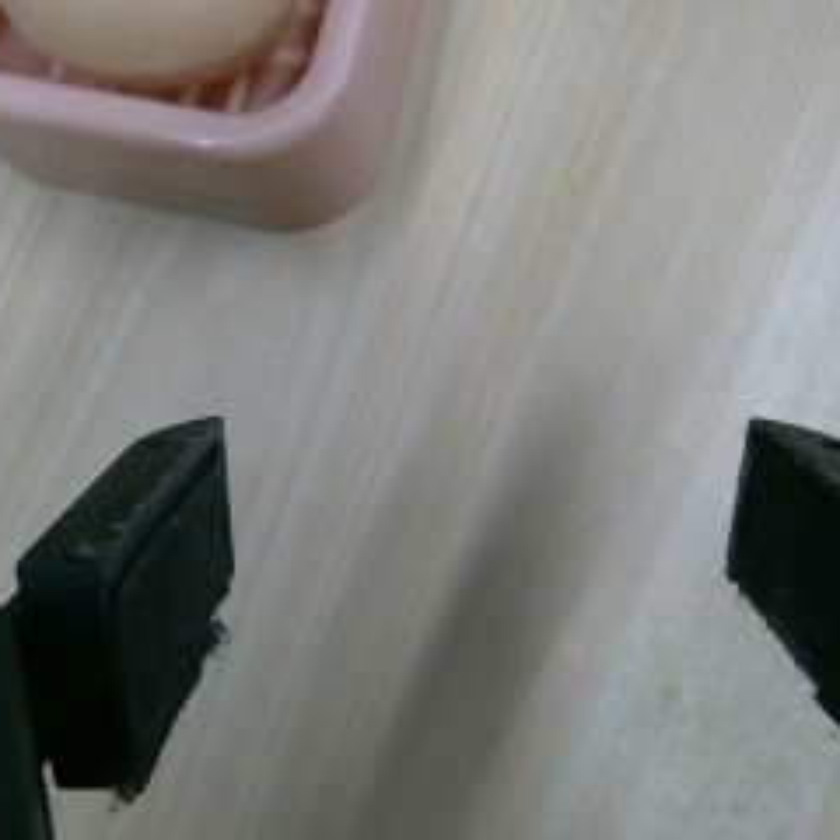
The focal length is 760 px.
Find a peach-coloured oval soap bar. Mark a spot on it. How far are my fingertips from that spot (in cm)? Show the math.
Where the fingertips would meet: pixel (481, 470), depth ~ 11.4 cm
Peach-coloured oval soap bar: pixel (141, 43), depth ~ 11.8 cm
Ahead = object depth - fingertip depth = 11.8 - 11.4 = 0.4 cm
Right of the fingertips ~ -5.3 cm
Down from the fingertips ~ -6.7 cm
Distance = sqrt(ahead**2 + right**2 + down**2) = sqrt(0.4**2 + (-5.3)**2 + (-6.7)**2) = 8.6 cm
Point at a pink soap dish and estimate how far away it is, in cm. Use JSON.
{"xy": [253, 148], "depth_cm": 12.1}
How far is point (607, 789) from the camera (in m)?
0.144
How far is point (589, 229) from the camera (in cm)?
15.0
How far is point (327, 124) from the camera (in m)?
0.122
